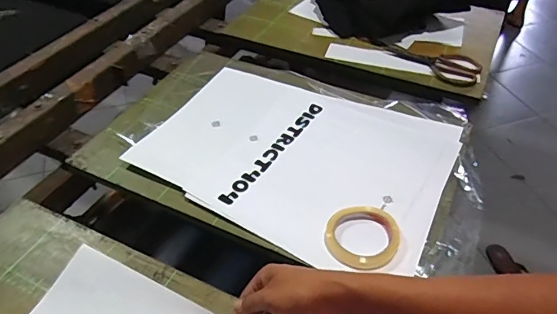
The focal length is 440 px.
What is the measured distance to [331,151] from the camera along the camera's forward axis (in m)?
0.74

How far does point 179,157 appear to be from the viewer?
71.6cm

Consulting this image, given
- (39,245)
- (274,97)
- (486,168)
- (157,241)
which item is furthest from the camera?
(486,168)

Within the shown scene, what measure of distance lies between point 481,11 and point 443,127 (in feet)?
1.58

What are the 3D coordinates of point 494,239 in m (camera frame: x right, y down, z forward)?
(0.825, 0.314, 1.681)

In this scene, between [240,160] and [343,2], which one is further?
[343,2]

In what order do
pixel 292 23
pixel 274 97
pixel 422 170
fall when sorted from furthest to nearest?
pixel 292 23
pixel 274 97
pixel 422 170

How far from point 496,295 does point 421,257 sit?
8.39 inches

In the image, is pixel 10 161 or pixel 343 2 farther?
pixel 343 2

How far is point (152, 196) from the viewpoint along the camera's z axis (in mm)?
675

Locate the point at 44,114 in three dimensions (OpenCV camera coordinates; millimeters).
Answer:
(-398, -71, 746)

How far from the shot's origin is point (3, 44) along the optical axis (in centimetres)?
107.3

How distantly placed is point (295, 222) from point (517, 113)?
6.525 feet

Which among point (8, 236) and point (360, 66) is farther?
point (360, 66)

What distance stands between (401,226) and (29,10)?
3.512 feet

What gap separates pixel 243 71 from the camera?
918mm

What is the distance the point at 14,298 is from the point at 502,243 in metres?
1.64

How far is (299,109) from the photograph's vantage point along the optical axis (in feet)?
2.67

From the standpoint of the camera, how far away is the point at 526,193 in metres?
1.83

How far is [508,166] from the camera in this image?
1.92 meters

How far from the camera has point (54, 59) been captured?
91.4cm

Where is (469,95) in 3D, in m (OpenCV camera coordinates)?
(0.374, -0.121, 0.860)

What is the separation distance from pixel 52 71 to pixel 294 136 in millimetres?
534
